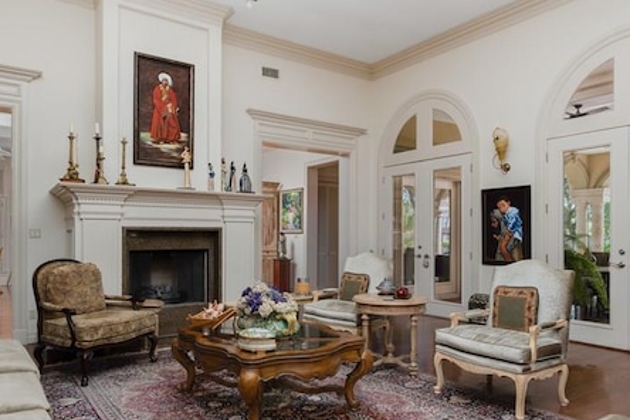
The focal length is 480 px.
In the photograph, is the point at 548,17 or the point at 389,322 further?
the point at 548,17

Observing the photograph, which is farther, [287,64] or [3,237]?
[3,237]

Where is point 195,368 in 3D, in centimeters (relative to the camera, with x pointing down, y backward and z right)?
(122, -366, -92)

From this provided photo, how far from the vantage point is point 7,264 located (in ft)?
40.3

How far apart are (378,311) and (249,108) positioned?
12.6ft

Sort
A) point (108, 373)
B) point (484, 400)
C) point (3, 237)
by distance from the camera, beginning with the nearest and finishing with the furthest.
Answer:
point (484, 400) → point (108, 373) → point (3, 237)

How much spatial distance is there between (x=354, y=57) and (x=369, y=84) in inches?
24.7

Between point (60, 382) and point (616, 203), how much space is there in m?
5.63

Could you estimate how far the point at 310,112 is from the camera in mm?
7483

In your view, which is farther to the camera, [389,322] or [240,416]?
[389,322]

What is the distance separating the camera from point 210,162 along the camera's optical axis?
612 centimetres

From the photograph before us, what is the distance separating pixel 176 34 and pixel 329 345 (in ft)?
14.8

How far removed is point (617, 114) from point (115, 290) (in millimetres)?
5686

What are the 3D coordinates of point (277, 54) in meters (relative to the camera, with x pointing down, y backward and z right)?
(-2.27, -7.17, -0.54)

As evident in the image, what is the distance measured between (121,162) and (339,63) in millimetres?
3879

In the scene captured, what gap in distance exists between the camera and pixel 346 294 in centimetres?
540

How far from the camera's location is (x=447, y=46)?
6.88 m

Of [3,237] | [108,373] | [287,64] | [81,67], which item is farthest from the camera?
[3,237]

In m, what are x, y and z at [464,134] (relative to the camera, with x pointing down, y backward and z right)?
(-1.05, -6.64, 2.08)

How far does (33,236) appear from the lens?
531cm

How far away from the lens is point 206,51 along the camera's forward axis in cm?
617

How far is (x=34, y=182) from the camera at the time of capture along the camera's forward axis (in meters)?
5.35

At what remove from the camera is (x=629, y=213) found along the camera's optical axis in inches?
194
